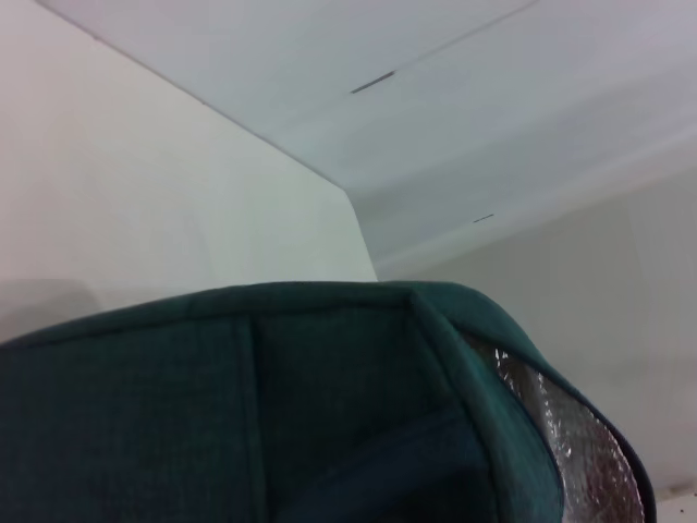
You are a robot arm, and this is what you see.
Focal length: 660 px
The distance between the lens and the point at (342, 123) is 64.6cm.
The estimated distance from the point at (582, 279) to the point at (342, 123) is 92.1cm.
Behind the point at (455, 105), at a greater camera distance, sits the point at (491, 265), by 76.3cm.
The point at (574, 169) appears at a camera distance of 106.6cm.
